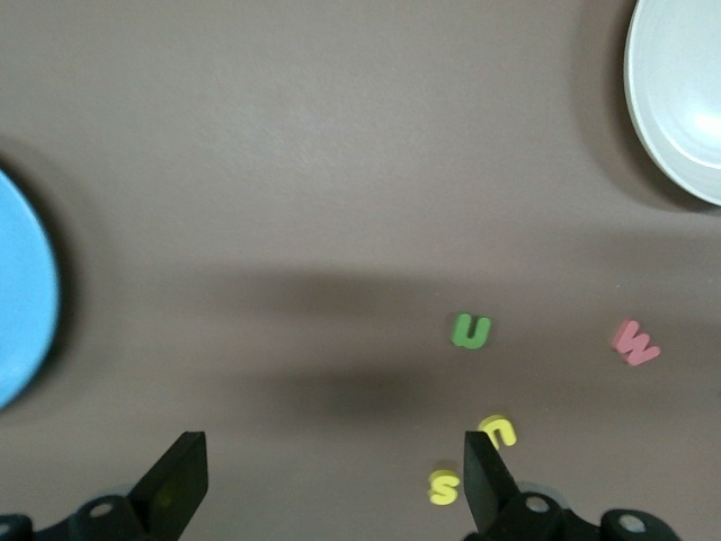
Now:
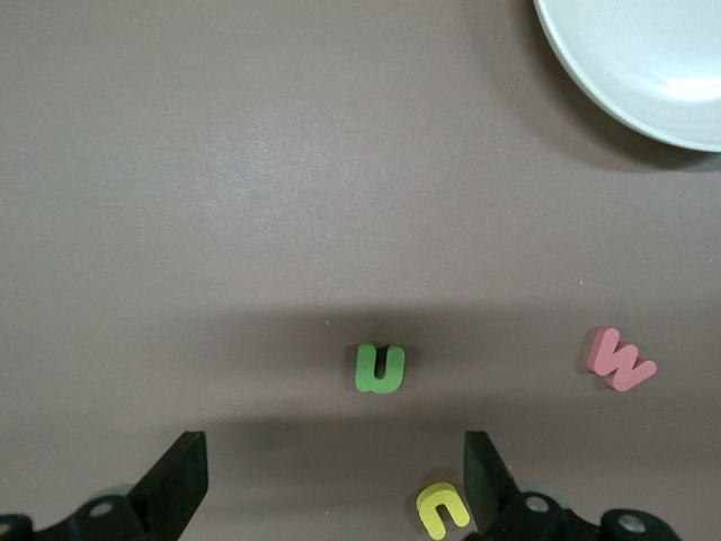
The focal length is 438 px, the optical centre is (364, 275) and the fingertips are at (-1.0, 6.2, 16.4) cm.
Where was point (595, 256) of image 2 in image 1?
[630, 268]
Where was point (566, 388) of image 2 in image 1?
[594, 359]
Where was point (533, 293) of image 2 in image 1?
[582, 290]
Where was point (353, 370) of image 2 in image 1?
[451, 330]
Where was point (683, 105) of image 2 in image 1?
[712, 167]
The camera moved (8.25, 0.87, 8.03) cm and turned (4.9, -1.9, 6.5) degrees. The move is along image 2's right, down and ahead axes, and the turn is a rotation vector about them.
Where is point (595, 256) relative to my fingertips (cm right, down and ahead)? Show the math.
In image 1: (630, 268)
Lens distortion: small
Without the rotation = (630, 268) rotated by (-4.9, 1.9, -6.5) degrees = (650, 274)
Parallax in x = 650 - 595 = 55 px
Pixels from centre = 650 - 364 = 286 px
Depth = (focal length * move right - pixels from centre * move ahead) / parallax = (438 * 8.25 - 286 * 8.03) / 55 = (3613.5 - 2296.58) / 55 = 1316.92 / 55 = 23.9 cm
Right of the camera ≈ 12.8 cm
Down from the camera ≈ -1.1 cm
From the fingertips = (right, down, depth) - fingertips = (12.8, -1.1, 23.9) - (-1.0, 6.2, 16.4) = (13.8, -7.3, 7.5) cm
Between the fingers? no
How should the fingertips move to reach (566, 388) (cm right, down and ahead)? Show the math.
In image 1: (594, 359)
Lens distortion: small
Without the rotation = (594, 359) rotated by (-4.9, 1.9, -6.5) degrees = (628, 372)
Parallax in x = 628 - 566 = 62 px
Pixels from centre = 628 - 364 = 264 px
Depth = (focal length * move right - pixels from centre * move ahead) / parallax = (438 * 8.25 - 264 * 8.03) / 62 = (3613.5 - 2119.92) / 62 = 1493.58 / 62 = 24.1 cm
Right of the camera = (x - centre x) * depth / focal length = (566 - 364) * 24.1 / 438 = 11.1 cm
Down from the camera = (y - centre y) * depth / focal length = (388 - 275) * 24.1 / 438 = 6.2 cm
From the fingertips = (right, down, depth) - fingertips = (11.1, 6.2, 24.1) - (-1.0, 6.2, 16.4) = (12.1, 0.0, 7.7) cm
Between the fingers? no
